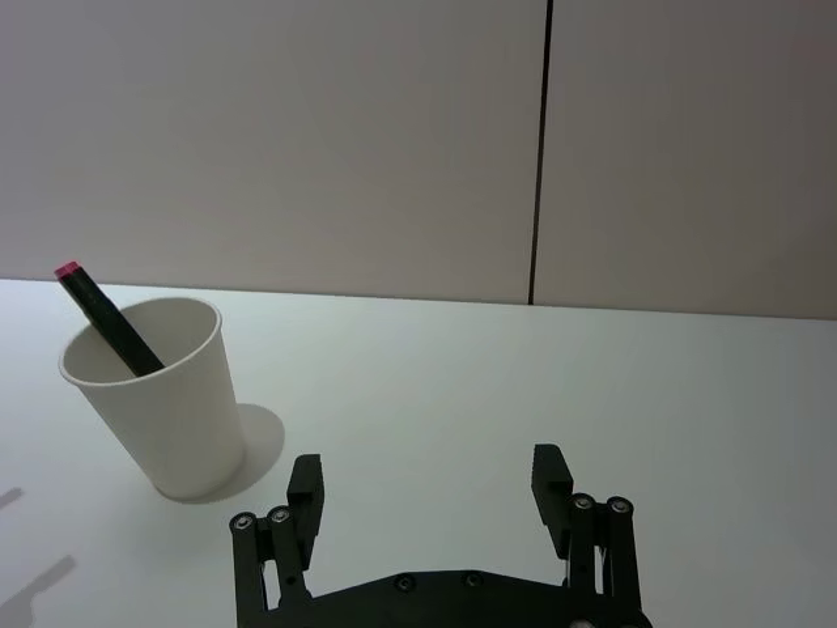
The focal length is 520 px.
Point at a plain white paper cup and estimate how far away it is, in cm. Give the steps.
Position in the image: (173, 418)
Endpoints: (117, 436), (222, 348)
Size in pixels = sqrt((222 - 117)^2 + (436 - 348)^2) = 137 px
Physical size ≈ 7.7 cm
Depth = focal length * physical size / size in pixels = 520 * 7.7 / 137 = 29.2 cm
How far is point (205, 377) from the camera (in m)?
0.296
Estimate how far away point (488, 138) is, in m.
0.418
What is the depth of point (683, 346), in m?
0.441
